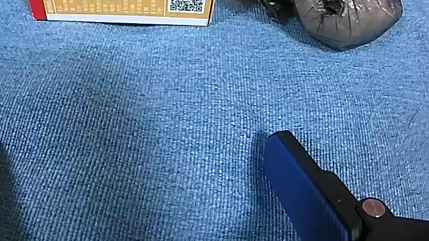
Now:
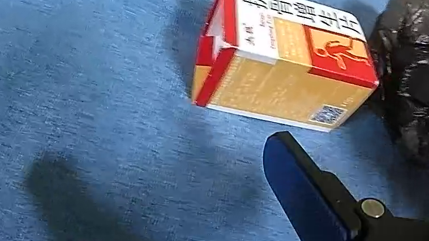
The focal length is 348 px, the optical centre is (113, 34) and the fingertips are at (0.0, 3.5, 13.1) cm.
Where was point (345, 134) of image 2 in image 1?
[232, 26]
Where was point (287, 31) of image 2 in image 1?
out of view
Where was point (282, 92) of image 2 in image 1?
out of view
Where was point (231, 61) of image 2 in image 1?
out of view
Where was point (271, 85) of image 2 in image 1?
out of view
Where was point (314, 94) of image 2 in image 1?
out of view
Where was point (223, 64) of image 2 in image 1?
out of view
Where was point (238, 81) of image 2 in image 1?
out of view
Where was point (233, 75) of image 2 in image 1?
out of view
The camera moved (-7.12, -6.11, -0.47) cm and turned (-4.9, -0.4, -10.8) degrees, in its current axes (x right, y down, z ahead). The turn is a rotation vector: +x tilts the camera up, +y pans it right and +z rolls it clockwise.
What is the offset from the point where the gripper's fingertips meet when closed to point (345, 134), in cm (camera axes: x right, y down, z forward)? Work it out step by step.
Same point in image 1: (232, 26)
Lens distortion: too large to triangulate
Estimated depth ≈ 15.4 cm
Right of the camera ≈ 12.7 cm
Down from the camera ≈ 5.5 cm
Offset = (right, down, depth) − fingertips = (12.7, 5.5, 15.4) − (0.0, 3.5, 13.1) = (12.7, 2.0, 2.3) cm
Is that point where the fingertips would close? no
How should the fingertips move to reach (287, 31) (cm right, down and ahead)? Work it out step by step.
Same point in image 1: out of view, so can't triangulate
Estimated depth ≈ 13.9 cm
Right of the camera ≈ 7.7 cm
Down from the camera ≈ -0.1 cm
Offset = (right, down, depth) − fingertips = (7.7, -0.1, 13.9) − (0.0, 3.5, 13.1) = (7.7, -3.6, 0.8) cm
Is that point where the fingertips would close? no
